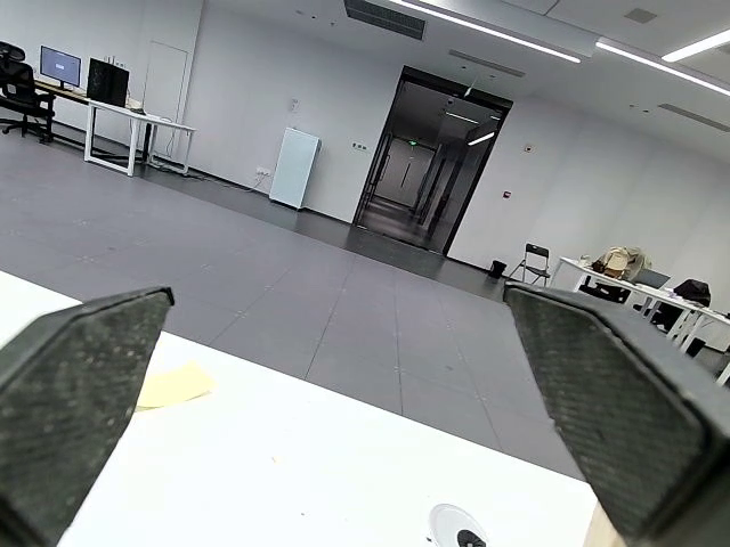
Seen from the camera, pixel (x=205, y=471) lies at a depth of 29.7 centimetres.
The distance between the lens and pixel (x=349, y=463) is 35.3 centimetres.
Between pixel (x=481, y=514) and pixel (x=422, y=440), the one more in the foreground is pixel (x=481, y=514).
Of the two, pixel (x=697, y=522) and pixel (x=484, y=525), the farther is pixel (x=484, y=525).
From the viewpoint of this photo, pixel (x=454, y=480) is 37.9 centimetres away.
The actual distance between pixel (x=481, y=514) and pixel (x=349, y=463) is close to 14.1 centimetres.
